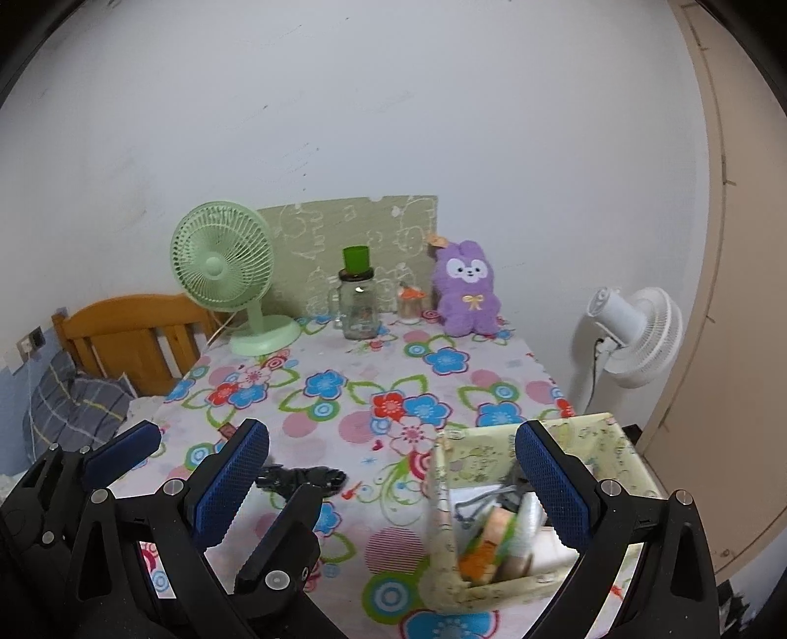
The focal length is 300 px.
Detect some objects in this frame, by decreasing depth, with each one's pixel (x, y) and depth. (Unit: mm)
1. small glass jar: [409, 299], 639 mm
2. purple plush toy: [463, 276], 615 mm
3. small glass jar: [353, 304], 596 mm
4. white fan: [644, 330], 569 mm
5. green desk fan: [222, 254], 445 mm
6. floral storage basket: [461, 458], 271 mm
7. orange packet: [479, 564], 175 mm

